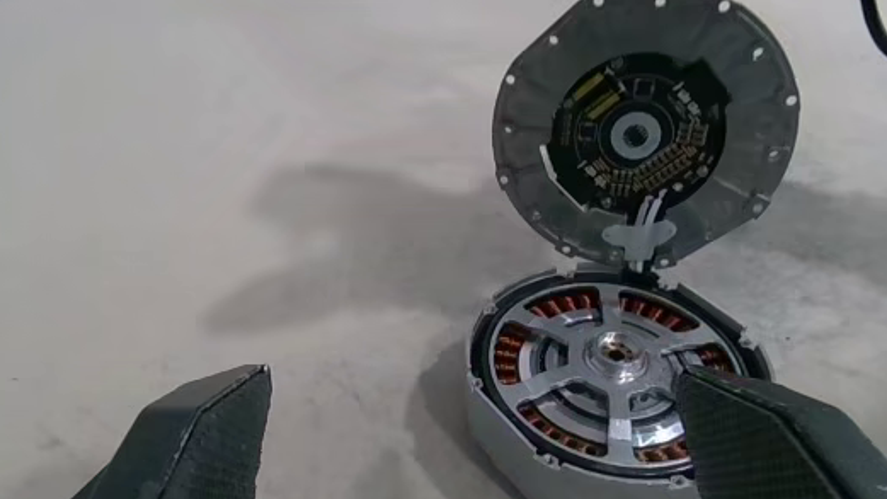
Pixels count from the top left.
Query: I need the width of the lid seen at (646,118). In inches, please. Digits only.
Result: 3.5
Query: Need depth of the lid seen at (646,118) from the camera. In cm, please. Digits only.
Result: 20.2
